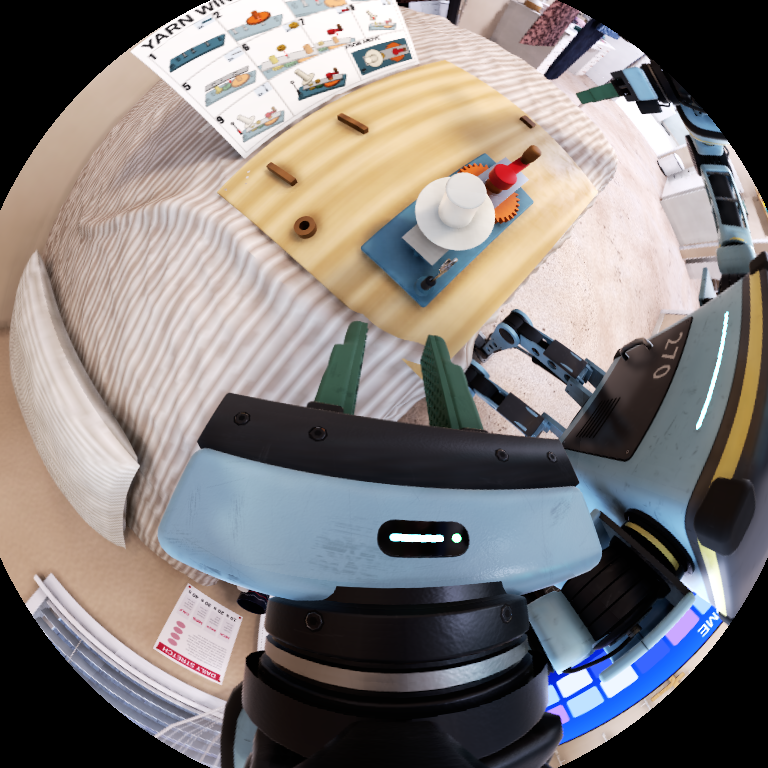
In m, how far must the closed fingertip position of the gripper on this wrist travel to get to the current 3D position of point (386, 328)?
0.170

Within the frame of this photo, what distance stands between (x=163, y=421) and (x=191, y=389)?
97 mm

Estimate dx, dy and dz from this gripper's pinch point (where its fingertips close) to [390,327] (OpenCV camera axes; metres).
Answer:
(0.001, -0.046, 0.164)

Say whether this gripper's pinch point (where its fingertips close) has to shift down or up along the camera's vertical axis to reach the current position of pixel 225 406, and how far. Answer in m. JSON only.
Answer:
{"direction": "down", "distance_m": 0.031}

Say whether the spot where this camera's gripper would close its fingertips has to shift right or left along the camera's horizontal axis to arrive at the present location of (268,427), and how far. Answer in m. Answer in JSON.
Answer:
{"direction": "left", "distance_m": 0.035}

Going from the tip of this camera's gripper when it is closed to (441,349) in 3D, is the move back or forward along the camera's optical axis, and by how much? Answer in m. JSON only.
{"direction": "back", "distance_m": 0.018}

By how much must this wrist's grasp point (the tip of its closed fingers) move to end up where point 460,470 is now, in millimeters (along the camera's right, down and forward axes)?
(12, 46, -92)

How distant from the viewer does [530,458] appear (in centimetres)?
6.5

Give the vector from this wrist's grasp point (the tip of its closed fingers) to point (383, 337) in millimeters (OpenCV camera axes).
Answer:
(-7, -33, 160)

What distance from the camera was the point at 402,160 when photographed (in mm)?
265

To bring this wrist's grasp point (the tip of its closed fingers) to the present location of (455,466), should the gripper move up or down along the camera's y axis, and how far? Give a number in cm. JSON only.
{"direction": "down", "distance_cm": 4.5}

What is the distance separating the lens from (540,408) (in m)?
1.287

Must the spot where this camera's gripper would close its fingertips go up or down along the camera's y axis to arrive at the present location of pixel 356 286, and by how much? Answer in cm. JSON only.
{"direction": "up", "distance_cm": 9.7}

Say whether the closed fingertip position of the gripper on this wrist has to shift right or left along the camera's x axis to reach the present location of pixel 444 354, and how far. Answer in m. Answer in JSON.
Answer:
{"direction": "right", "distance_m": 0.025}

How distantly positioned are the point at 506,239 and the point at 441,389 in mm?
325

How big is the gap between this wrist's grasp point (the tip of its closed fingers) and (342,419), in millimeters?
94

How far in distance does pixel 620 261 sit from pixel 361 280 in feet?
6.951

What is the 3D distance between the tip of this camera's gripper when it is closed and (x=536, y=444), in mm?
101

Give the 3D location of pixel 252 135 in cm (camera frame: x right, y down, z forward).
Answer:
(-20.3, -38.3, 21.7)

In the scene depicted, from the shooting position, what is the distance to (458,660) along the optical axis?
0.068 ft
